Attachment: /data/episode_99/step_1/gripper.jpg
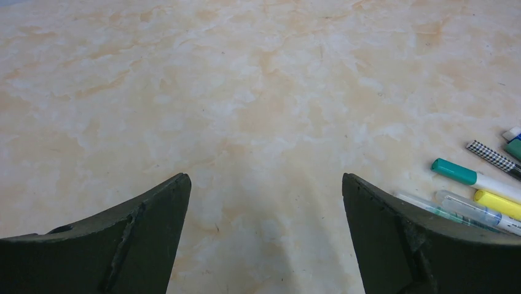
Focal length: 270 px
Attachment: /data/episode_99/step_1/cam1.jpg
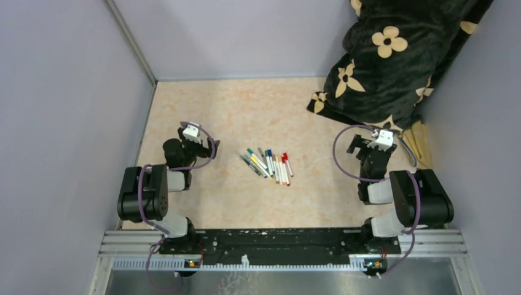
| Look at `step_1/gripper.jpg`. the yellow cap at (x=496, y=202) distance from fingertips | 18.7cm |
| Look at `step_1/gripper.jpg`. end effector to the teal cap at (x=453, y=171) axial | 4.1cm |
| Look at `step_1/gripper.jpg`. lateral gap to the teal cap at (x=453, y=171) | right by 15.3cm |
